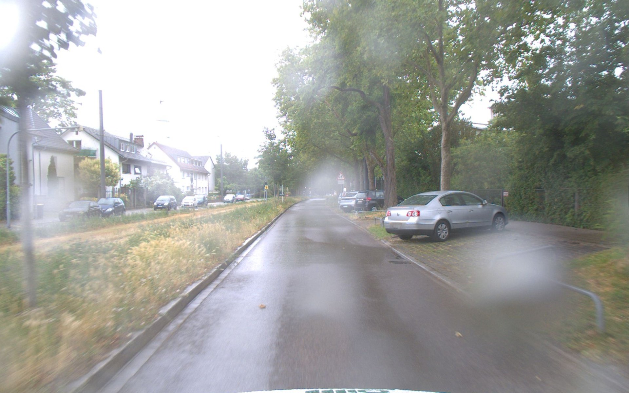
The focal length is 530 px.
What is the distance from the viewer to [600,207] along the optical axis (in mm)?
16764

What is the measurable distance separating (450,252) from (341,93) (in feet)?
70.7

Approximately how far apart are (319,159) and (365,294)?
58.0 m

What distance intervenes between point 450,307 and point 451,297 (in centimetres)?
89

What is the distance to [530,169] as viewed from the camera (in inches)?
880

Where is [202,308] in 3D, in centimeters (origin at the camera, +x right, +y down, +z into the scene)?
(-158, 150, 718)

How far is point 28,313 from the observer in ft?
15.4

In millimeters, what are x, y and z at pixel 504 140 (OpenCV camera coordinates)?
(10905, -2987, 31298)

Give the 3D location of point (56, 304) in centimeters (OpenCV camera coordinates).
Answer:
(-279, 112, 561)

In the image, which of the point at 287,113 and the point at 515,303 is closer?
the point at 515,303

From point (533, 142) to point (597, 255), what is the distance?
10.1 metres

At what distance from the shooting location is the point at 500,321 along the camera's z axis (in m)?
6.71

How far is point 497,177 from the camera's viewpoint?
29.8 meters

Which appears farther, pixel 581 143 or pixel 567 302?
pixel 581 143

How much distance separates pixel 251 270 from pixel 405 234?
7.55 metres

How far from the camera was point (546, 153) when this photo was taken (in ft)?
62.4

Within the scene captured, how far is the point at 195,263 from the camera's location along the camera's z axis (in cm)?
957

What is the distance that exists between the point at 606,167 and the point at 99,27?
55.3ft

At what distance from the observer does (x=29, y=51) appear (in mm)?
5129

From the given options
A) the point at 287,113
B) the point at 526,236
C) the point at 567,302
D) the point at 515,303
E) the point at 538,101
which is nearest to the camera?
the point at 567,302

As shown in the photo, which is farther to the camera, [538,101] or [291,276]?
[538,101]

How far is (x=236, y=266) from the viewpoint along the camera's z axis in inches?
452

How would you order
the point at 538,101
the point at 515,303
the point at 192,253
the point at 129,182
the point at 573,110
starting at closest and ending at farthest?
the point at 515,303 < the point at 192,253 < the point at 573,110 < the point at 538,101 < the point at 129,182
